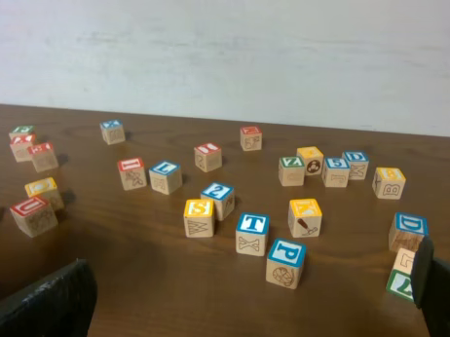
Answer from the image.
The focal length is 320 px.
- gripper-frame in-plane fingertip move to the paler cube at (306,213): 0.057 m to the right, then 0.109 m down.
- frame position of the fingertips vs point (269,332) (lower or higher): Higher.
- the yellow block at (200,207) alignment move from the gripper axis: 0.058 m to the left, then 0.105 m down.
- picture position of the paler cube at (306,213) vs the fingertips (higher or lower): Higher.
